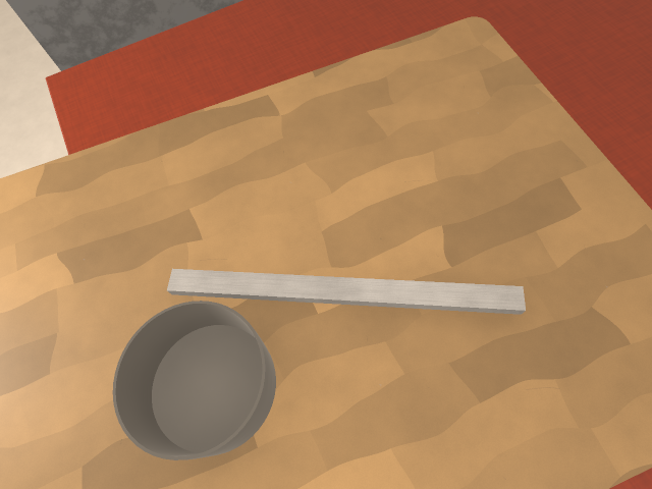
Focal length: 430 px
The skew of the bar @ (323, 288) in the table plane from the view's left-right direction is 5 deg.
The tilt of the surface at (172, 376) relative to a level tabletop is 0 deg.
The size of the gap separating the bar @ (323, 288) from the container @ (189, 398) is 2.1 cm.
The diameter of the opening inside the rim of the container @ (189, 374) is 9.5 cm.
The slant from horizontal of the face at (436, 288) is 0 deg.
